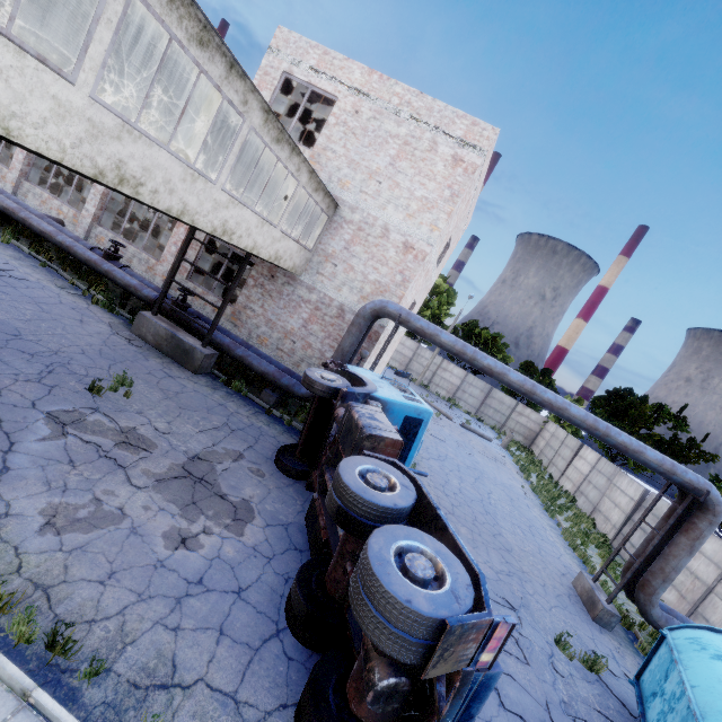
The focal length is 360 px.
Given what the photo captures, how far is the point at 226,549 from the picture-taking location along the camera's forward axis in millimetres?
6348

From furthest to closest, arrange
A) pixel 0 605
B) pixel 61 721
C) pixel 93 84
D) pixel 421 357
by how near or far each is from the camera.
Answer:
pixel 421 357
pixel 93 84
pixel 0 605
pixel 61 721

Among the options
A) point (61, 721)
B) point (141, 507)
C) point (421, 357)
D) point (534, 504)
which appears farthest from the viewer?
point (421, 357)

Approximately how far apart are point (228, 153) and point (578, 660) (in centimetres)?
1425

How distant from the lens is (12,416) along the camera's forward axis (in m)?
6.55

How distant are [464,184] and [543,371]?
3392 cm

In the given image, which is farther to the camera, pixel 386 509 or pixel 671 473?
pixel 671 473

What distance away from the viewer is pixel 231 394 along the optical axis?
12227mm

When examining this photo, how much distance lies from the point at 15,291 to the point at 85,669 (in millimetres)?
11567

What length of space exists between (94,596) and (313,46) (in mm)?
17789

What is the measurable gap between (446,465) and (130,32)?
59.8ft

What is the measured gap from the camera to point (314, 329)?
14.6 meters

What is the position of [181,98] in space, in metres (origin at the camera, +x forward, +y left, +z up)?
(9.96, 4.96, 7.24)

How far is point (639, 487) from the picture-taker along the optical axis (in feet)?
65.8

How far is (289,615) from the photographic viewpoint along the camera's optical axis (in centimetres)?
565

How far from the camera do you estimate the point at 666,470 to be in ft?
34.5

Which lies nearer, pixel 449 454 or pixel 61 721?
pixel 61 721

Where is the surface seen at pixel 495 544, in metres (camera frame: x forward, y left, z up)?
(12.36, -4.62, -6.28)

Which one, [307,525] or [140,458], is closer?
[140,458]

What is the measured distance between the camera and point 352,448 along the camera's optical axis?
22.0ft

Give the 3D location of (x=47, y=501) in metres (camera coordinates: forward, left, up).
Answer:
(5.45, 4.73, -2.12)

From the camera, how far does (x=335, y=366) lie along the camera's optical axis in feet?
34.3

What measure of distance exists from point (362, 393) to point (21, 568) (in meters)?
6.42
